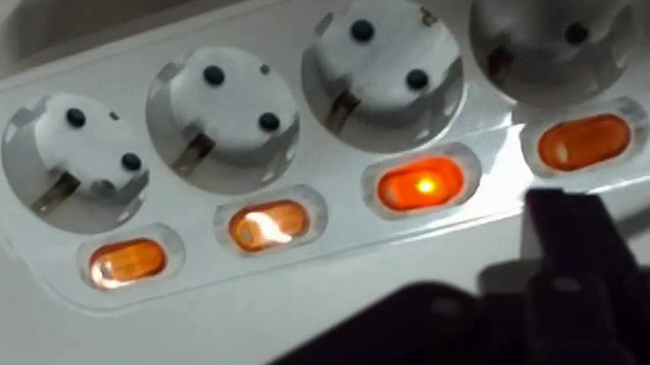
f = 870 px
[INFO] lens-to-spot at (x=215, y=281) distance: 0.244 m
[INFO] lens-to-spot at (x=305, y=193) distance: 0.228 m
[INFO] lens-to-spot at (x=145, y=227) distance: 0.241 m
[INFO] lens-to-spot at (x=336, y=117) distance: 0.222 m
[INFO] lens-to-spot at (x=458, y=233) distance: 0.273 m
